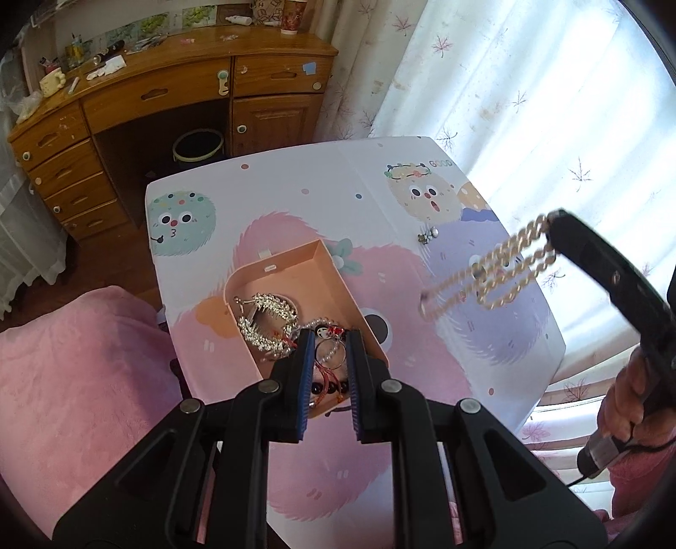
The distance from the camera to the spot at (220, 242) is 332 millimeters.
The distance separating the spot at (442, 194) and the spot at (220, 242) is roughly 437 millimeters.
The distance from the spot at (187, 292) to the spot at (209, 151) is 955 millimeters.
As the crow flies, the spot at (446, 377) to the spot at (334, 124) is 883 millimeters.
